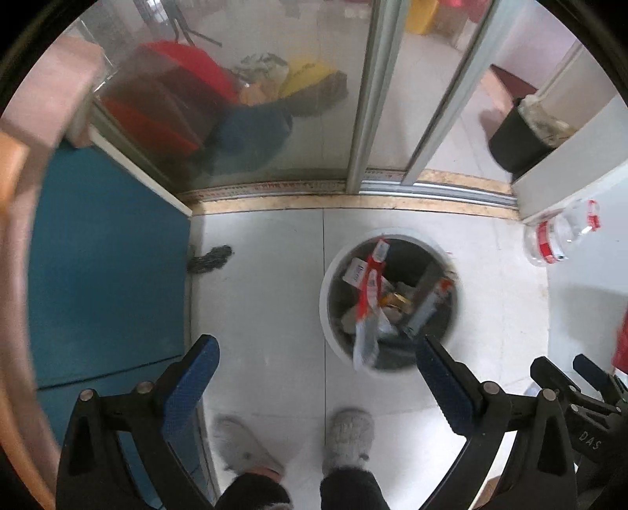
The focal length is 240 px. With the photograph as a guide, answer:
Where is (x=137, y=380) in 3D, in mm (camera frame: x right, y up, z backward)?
(-333, -211, -321)

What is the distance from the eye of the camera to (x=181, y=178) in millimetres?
613

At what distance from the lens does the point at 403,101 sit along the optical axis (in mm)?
367

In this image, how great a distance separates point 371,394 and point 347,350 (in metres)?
0.33

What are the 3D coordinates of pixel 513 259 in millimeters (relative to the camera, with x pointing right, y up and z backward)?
(707, 28, -647)

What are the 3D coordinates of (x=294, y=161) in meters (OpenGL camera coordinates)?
(-0.054, 0.269, -0.565)

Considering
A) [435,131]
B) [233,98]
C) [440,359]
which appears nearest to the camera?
[440,359]

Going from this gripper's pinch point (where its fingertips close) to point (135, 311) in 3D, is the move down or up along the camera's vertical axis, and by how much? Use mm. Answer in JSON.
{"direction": "down", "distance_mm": 47}

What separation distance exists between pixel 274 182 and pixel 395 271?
1.384 ft

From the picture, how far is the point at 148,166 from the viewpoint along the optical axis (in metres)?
0.51

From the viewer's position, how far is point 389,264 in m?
0.50

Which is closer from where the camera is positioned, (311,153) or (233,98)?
(233,98)

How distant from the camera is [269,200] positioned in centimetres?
69.7

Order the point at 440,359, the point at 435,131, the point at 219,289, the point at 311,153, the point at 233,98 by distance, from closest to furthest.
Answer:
the point at 440,359 < the point at 233,98 < the point at 435,131 < the point at 311,153 < the point at 219,289

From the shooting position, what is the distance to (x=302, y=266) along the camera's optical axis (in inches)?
26.02

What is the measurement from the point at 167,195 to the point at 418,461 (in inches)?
41.74

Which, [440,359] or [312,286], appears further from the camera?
[312,286]

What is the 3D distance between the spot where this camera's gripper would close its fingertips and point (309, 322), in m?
0.52

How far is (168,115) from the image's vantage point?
0.34 m

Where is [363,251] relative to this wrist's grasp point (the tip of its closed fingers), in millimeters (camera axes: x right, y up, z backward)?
(84, 63, -284)

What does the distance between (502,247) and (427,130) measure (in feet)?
1.67

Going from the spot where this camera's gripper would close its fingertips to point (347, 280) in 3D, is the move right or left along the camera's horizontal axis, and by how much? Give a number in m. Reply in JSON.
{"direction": "right", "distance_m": 0.055}

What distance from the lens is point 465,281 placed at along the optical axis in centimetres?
64.3

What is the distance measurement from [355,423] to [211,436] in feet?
1.51

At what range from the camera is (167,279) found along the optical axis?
46.3cm

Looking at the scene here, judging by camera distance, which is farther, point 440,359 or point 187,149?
point 187,149

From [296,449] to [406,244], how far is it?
64.8 cm
